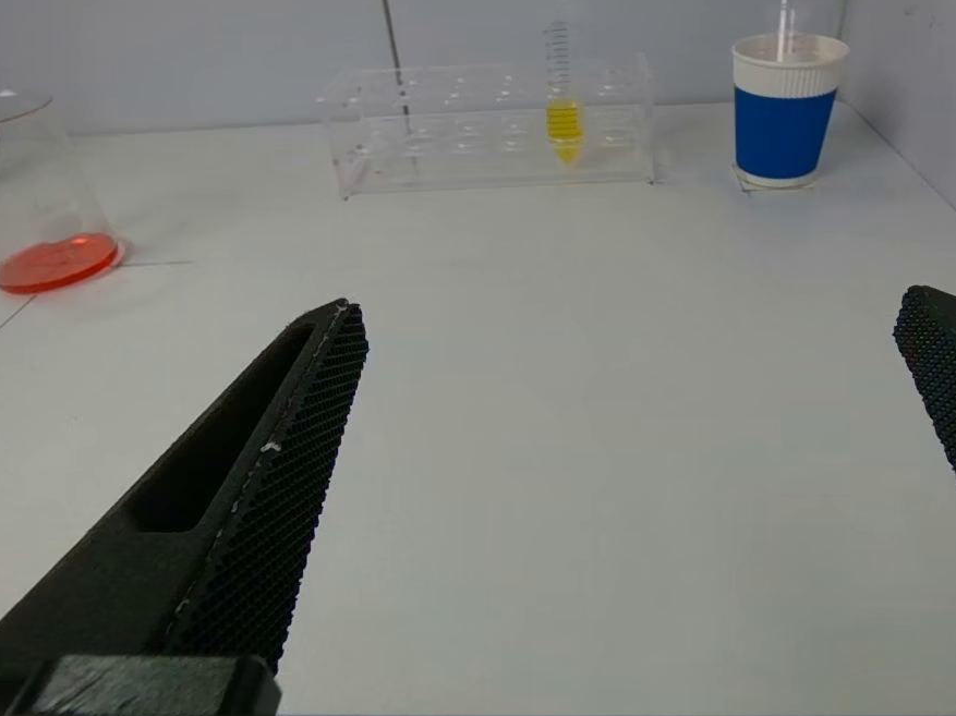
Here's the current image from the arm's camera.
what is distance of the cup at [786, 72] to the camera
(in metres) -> 0.453 m
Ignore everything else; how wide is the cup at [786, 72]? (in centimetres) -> 6.3 cm
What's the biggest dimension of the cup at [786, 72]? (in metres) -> 0.107 m
